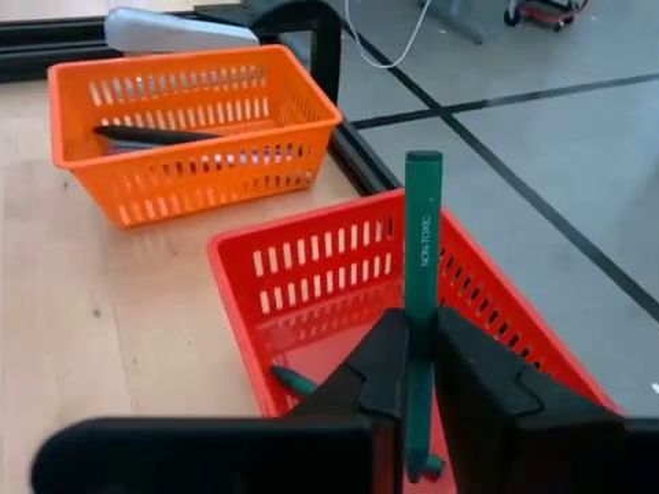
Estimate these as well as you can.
1. Is the spot at pixel (383, 19) nearer the camera than the spot at pixel (76, 255) is?
no
2. Work out how far the spot at pixel (634, 117) is from the camera's viewpoint. (Unit: cm)
215.0 cm
3. Determine whether the spot at pixel (59, 305) is located at a distance greater than 20 cm from the camera.
yes
4. If I'm looking through this camera, how far away is the spot at pixel (162, 157)? (Unit: cm)
24.3 cm
5. Which has more distance from the camera: the spot at pixel (650, 320) or the spot at pixel (56, 319)?
the spot at pixel (650, 320)
